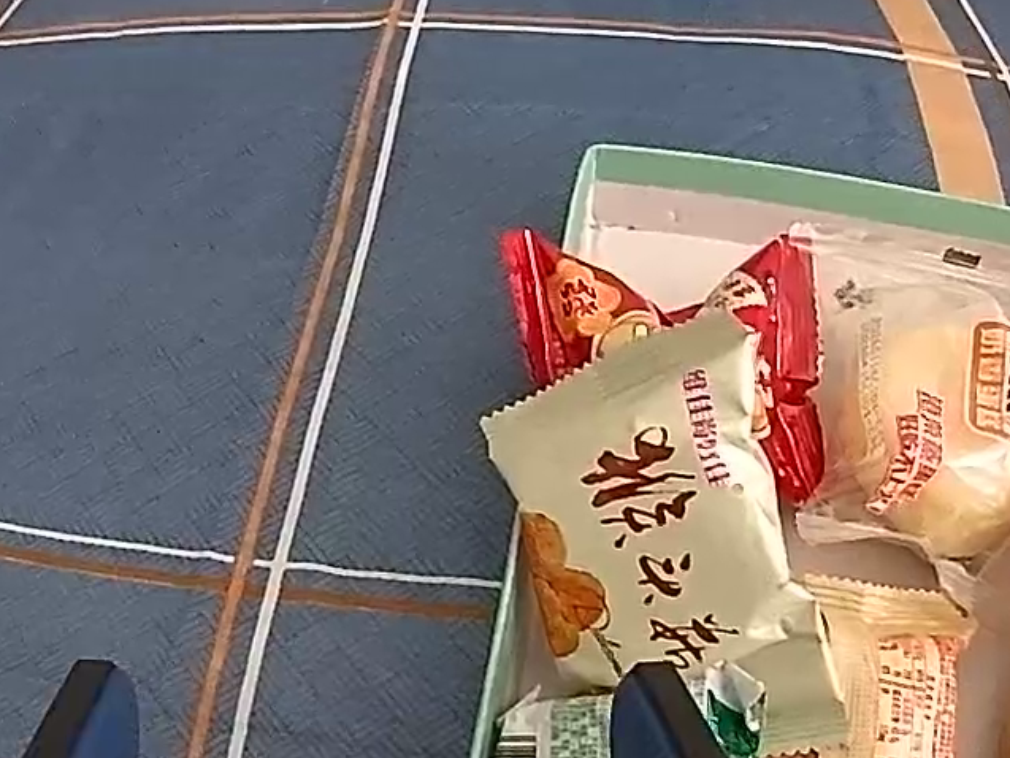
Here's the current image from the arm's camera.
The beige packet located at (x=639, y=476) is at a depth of 18.4 cm.
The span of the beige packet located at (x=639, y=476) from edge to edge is 5.3 cm.
